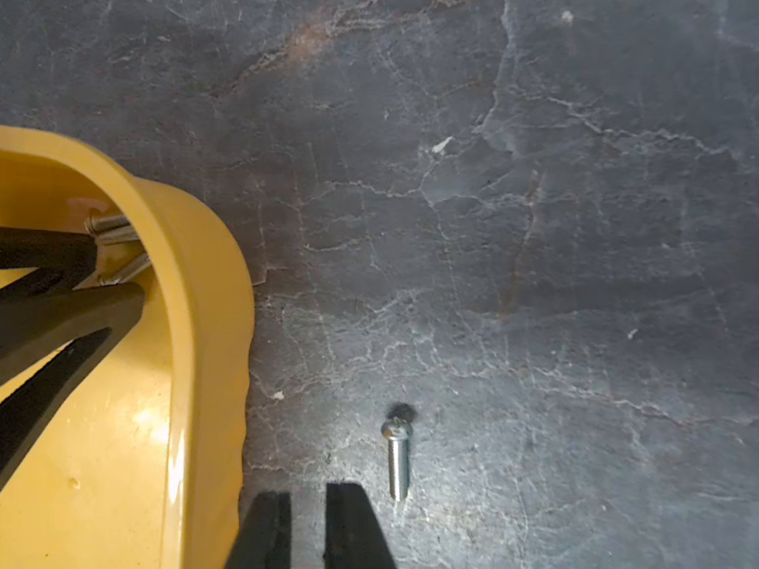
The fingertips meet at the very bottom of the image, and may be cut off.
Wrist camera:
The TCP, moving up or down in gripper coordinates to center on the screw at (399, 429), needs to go 4 centimeters down.
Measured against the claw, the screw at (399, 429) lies right.
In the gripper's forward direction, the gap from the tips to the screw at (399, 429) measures 6 centimeters.
